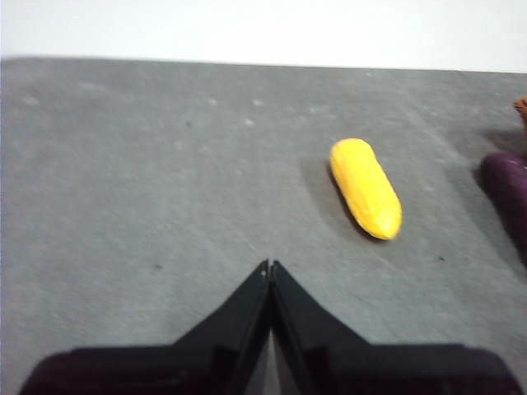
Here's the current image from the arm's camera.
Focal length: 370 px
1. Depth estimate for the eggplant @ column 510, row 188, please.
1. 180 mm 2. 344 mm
2. 344 mm
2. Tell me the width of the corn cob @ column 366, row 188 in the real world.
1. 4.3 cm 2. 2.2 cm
1. 4.3 cm
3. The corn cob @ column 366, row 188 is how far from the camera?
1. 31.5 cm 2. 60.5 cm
1. 31.5 cm
